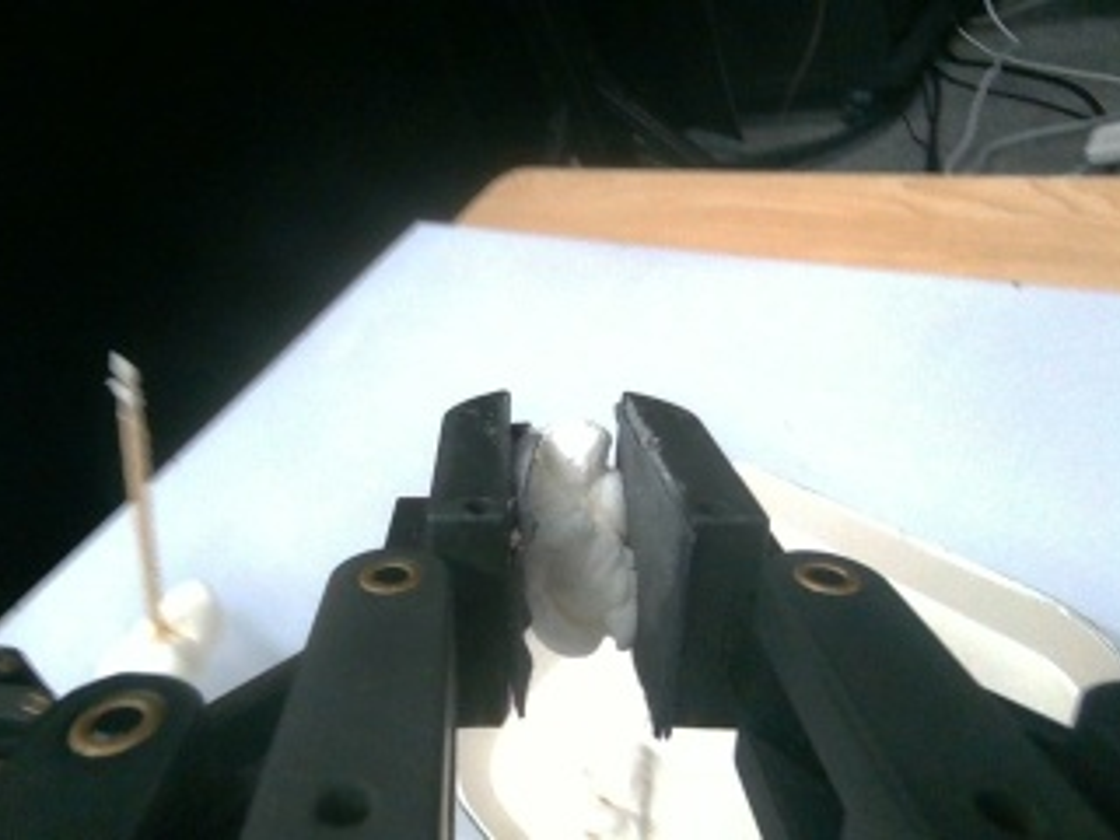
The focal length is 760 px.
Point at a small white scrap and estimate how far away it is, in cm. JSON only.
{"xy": [575, 551], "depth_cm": 9.2}
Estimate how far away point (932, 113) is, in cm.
142.3
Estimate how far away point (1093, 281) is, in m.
0.303
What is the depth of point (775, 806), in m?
0.067
